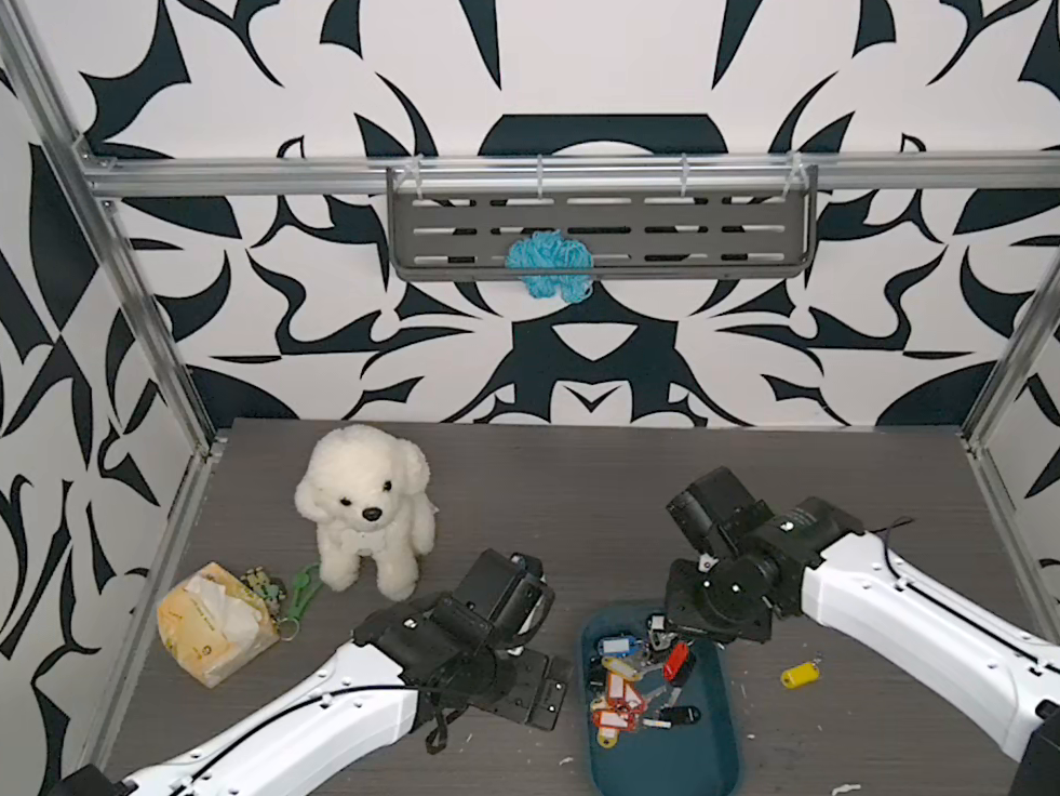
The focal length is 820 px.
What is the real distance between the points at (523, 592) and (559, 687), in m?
0.140
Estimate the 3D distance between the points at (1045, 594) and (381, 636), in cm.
95.1
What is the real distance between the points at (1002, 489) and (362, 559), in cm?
93.8
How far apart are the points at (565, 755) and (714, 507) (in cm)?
38.3
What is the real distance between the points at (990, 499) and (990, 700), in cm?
81.5
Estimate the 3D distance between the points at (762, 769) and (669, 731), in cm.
10.8
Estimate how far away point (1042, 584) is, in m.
1.127
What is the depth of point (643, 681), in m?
0.962
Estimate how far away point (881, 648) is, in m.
0.563
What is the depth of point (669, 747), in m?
0.917
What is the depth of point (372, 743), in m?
0.537
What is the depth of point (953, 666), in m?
0.511
